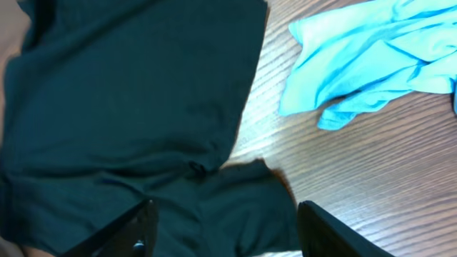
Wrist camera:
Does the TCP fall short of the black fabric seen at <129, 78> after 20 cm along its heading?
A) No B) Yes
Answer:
B) Yes
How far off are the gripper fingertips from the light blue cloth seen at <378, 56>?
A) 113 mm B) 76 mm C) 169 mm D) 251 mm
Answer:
D) 251 mm
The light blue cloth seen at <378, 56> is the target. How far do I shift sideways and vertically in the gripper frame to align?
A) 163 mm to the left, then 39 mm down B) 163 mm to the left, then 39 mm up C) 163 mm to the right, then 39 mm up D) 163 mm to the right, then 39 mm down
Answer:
C) 163 mm to the right, then 39 mm up
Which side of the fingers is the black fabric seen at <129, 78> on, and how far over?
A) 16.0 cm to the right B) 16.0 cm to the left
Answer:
B) 16.0 cm to the left
